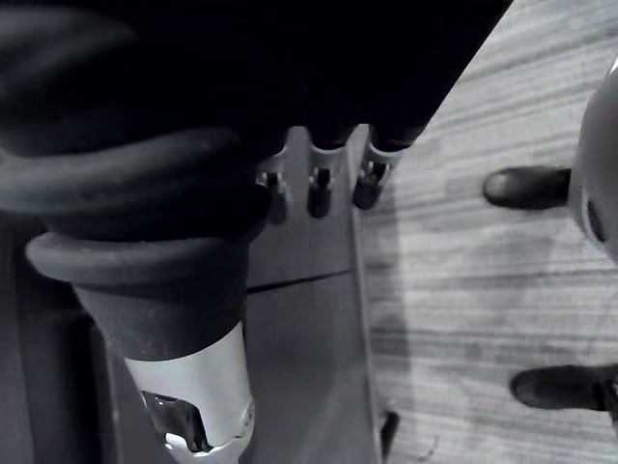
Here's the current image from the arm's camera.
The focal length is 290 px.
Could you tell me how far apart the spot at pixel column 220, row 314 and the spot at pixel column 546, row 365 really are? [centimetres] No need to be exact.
61 centimetres
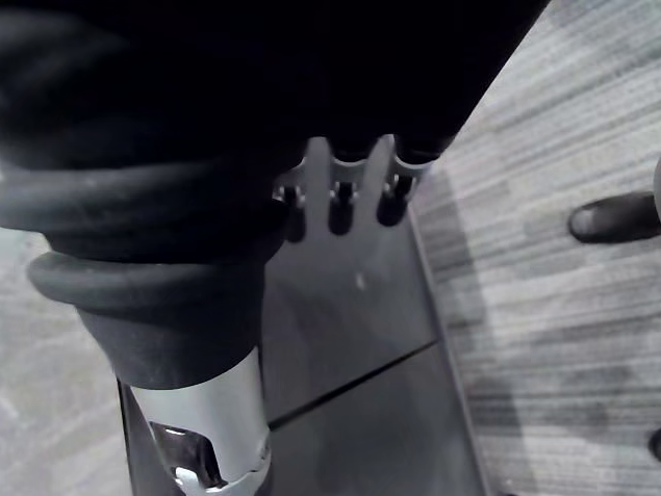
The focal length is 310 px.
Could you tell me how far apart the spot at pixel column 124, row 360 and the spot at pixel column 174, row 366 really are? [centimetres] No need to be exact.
1 centimetre
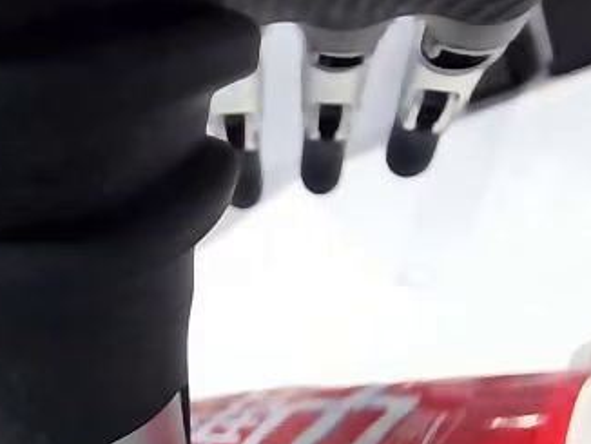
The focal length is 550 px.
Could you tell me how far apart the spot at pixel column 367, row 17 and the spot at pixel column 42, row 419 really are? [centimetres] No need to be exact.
9 centimetres
